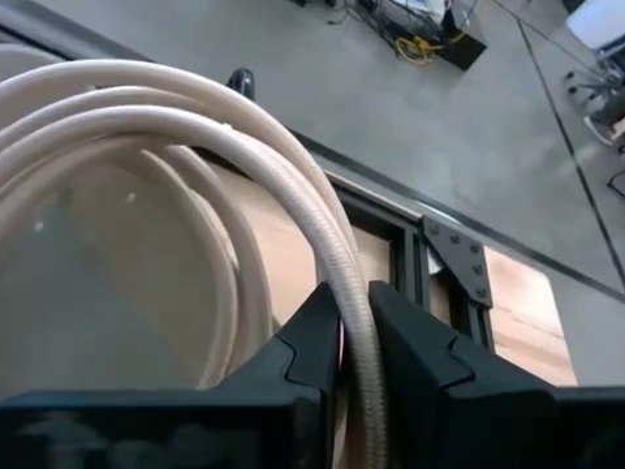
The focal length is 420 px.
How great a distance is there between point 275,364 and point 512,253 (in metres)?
2.085

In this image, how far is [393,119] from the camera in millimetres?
2085

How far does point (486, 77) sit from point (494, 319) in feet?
9.791

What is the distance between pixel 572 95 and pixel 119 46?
3.436 m

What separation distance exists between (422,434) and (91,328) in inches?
5.87

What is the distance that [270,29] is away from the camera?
2.029 meters

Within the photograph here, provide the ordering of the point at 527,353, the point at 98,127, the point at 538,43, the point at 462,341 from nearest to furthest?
the point at 462,341 < the point at 98,127 < the point at 527,353 < the point at 538,43

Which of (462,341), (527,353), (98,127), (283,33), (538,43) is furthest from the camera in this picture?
(538,43)

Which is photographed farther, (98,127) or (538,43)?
(538,43)

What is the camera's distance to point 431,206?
1842mm

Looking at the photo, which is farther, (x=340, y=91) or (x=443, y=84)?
(x=443, y=84)

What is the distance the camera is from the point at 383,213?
0.309m

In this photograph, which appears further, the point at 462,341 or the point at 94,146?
the point at 94,146

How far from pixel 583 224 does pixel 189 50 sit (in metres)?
2.292

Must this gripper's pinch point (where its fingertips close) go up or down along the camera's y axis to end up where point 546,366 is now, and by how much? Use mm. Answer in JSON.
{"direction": "down", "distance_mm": 86}

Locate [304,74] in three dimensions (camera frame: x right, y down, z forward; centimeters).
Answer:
(-3.8, -73.8, 195.1)

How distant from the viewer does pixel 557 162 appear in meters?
2.698

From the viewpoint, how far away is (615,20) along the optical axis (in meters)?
3.483

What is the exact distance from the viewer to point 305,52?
2050mm

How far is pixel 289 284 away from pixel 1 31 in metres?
0.223

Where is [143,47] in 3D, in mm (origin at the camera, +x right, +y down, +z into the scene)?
(-630, -700, 1584)

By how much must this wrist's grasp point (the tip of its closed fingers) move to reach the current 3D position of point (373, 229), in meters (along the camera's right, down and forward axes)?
(0.031, -0.021, 0.198)

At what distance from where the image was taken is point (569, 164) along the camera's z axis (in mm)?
2765

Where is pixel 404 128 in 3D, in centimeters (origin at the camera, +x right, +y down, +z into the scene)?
(45.6, -52.7, 208.4)

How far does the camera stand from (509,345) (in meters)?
0.317

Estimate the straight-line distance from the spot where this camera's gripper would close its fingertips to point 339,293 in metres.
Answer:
0.023

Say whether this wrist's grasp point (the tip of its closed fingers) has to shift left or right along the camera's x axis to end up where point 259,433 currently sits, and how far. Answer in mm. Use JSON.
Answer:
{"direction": "left", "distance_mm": 18}
